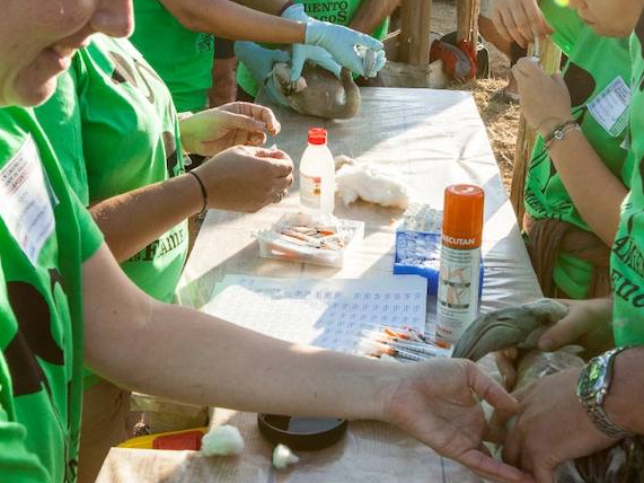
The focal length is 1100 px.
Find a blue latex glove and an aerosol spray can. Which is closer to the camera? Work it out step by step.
Blue latex glove: at (281, 55), depth ~ 225.5 cm
Aerosol spray can: at (459, 260), depth ~ 124.7 cm
Depths: 124.7 < 225.5
Closer: aerosol spray can
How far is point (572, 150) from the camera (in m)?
1.478
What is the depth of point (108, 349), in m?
1.021
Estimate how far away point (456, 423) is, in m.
1.012
